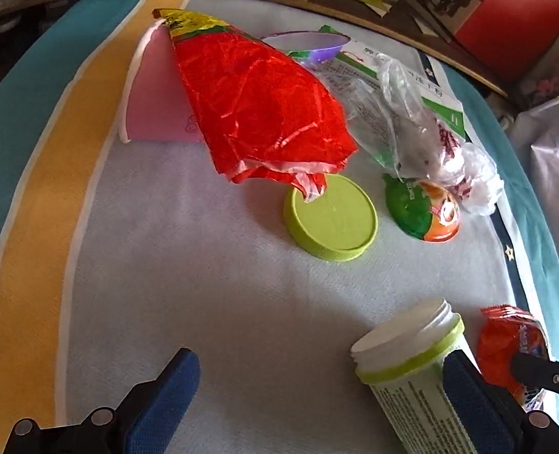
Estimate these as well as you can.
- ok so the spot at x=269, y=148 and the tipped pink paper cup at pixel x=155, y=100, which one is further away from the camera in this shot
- The tipped pink paper cup at pixel x=155, y=100.
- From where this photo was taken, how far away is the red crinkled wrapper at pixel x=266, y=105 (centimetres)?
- 11.1 cm.
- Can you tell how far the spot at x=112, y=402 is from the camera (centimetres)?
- 10.6 cm.
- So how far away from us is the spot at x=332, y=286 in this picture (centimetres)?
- 16.2 cm.
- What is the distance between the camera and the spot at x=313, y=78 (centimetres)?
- 13.7 cm.
